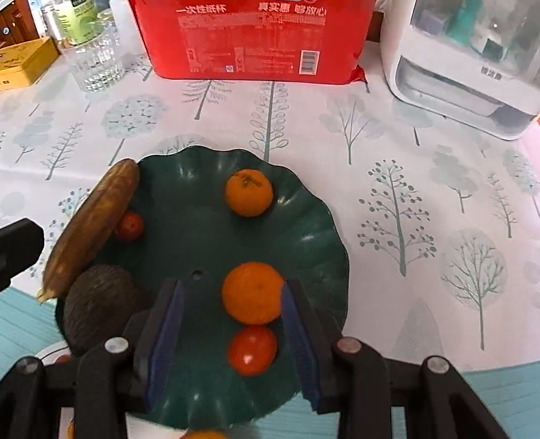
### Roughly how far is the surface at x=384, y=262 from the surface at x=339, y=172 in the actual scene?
10.3 cm

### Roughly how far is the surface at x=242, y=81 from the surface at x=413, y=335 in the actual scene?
35.6 cm

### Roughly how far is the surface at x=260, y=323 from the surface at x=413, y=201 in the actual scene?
20.3 cm

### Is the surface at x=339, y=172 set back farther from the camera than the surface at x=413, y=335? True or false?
true

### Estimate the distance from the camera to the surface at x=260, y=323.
20.9 cm

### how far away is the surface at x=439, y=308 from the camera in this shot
24.5 cm

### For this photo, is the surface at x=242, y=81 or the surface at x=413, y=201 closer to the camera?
the surface at x=413, y=201

